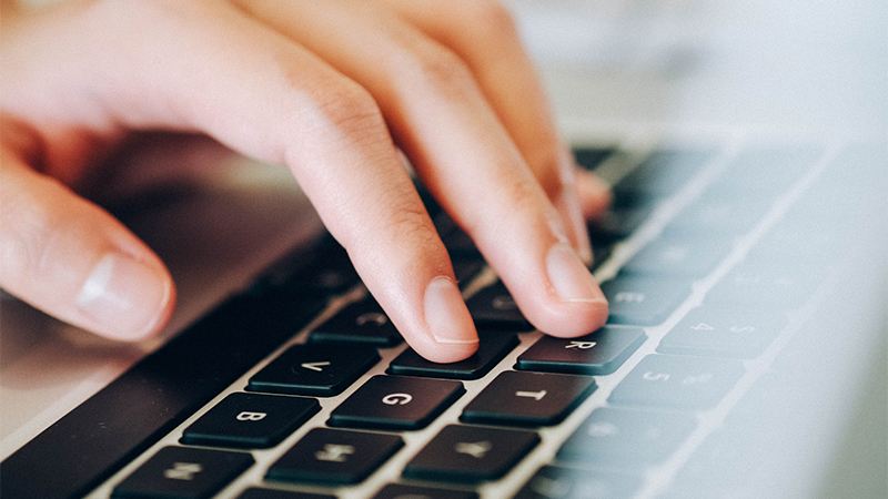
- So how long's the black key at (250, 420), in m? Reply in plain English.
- Tip to tip, the black key at (250, 420) measures about 0.016 m.
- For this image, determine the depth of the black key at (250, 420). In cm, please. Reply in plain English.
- The camera is separated from the black key at (250, 420) by 15.0 cm.
